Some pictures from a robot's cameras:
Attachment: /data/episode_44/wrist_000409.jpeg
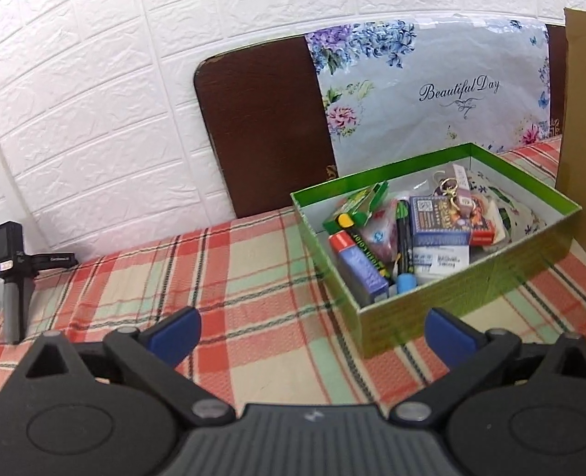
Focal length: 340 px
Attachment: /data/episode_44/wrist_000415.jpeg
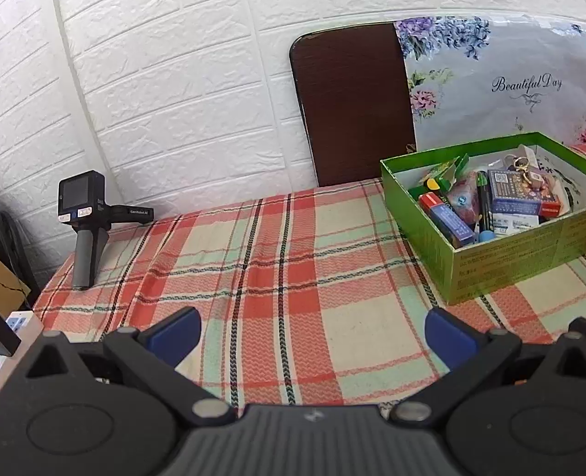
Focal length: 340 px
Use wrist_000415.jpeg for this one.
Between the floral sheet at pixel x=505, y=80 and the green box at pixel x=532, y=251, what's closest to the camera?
The green box.
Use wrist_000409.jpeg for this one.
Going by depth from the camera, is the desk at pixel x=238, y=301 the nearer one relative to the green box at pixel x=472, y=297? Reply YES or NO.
NO.
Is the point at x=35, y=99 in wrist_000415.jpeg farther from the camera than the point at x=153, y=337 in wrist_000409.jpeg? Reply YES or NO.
YES.
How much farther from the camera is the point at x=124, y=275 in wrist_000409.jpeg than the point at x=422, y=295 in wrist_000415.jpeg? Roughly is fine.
15 cm.
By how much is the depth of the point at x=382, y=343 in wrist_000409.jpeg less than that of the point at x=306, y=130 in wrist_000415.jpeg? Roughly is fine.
25 cm.
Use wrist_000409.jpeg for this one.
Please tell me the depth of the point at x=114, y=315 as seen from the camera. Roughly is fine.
Around 39 cm.
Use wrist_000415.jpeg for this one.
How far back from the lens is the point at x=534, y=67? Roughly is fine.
Around 43 cm.
